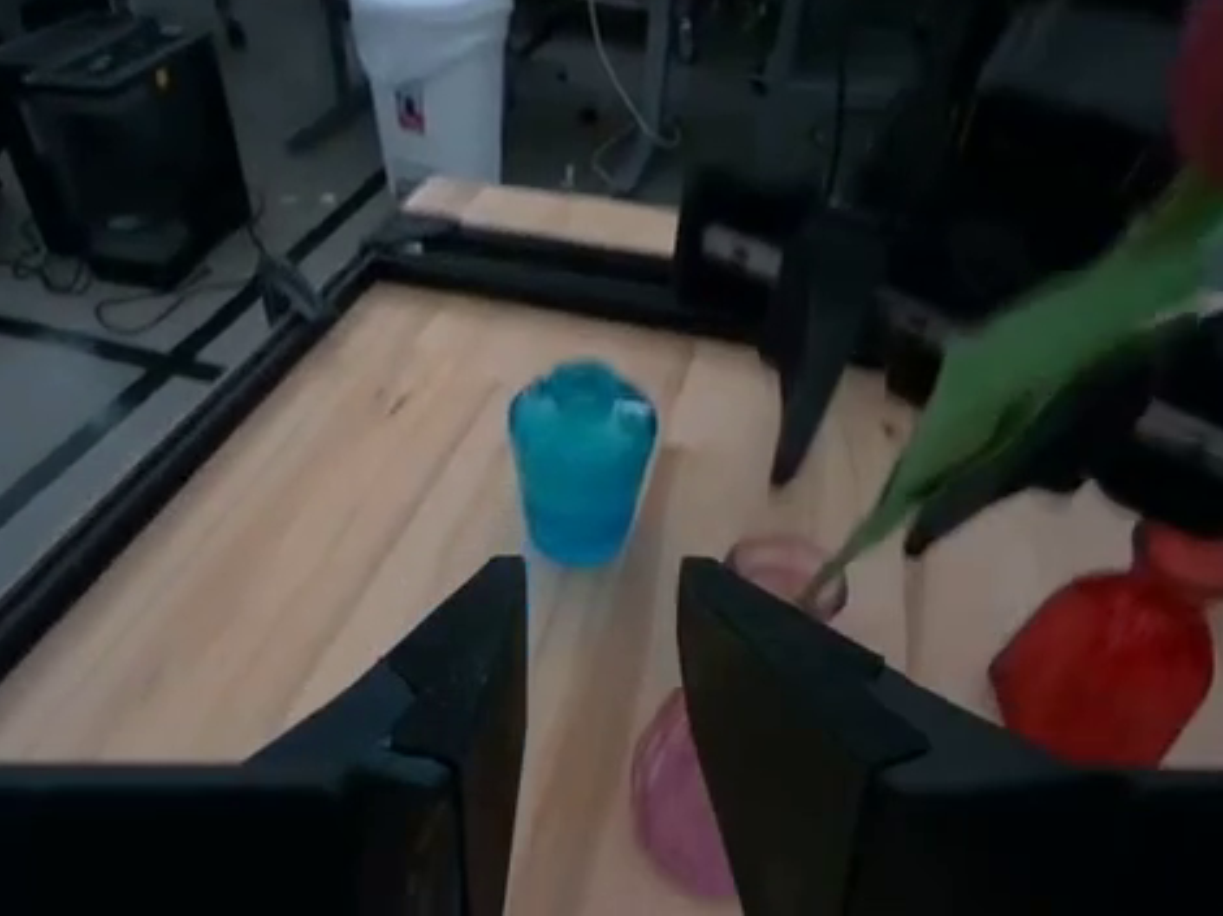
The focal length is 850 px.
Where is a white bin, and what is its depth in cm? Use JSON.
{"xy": [430, 22], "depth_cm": 218.0}
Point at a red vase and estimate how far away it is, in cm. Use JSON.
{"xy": [1099, 672], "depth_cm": 31.8}
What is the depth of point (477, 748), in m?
0.063
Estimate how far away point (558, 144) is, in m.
2.894
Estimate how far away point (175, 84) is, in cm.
209.6
